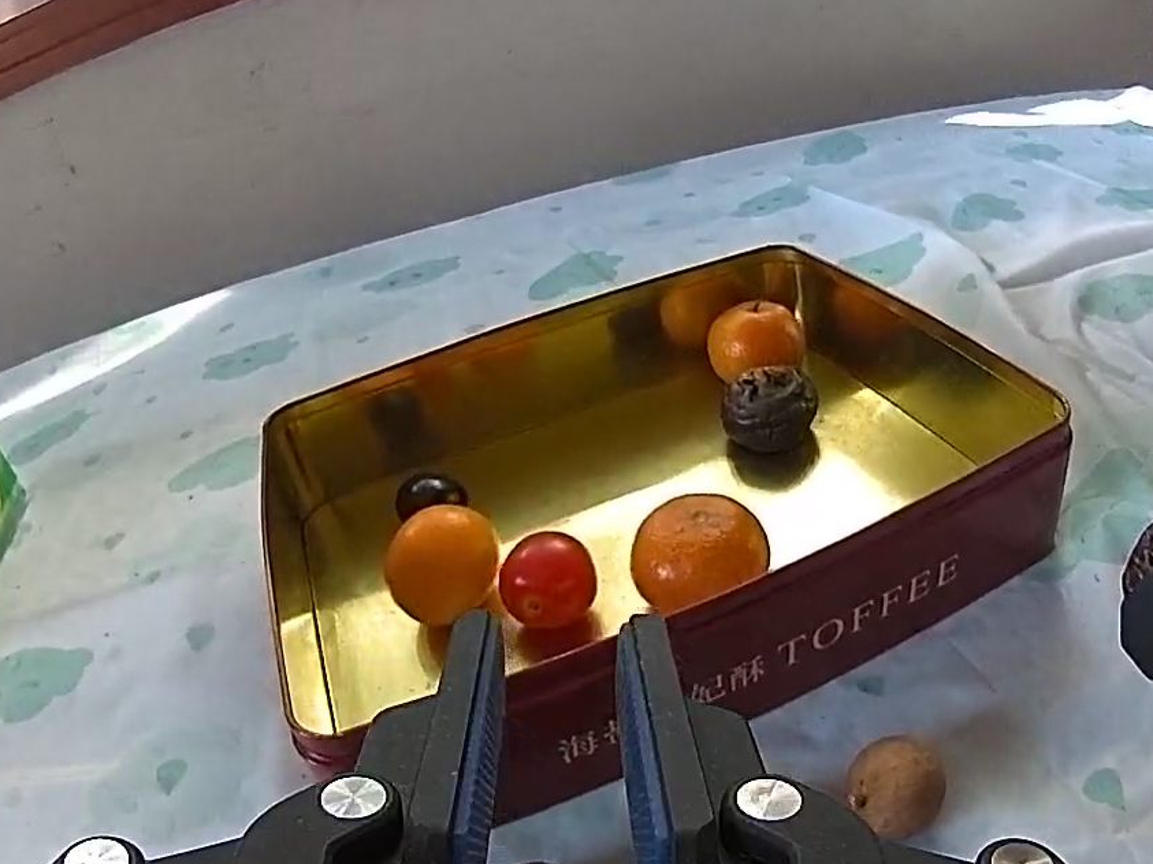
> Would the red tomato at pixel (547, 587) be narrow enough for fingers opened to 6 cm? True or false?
true
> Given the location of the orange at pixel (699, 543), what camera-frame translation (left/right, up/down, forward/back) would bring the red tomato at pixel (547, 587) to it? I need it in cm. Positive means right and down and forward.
+4.3, -1.5, -1.2
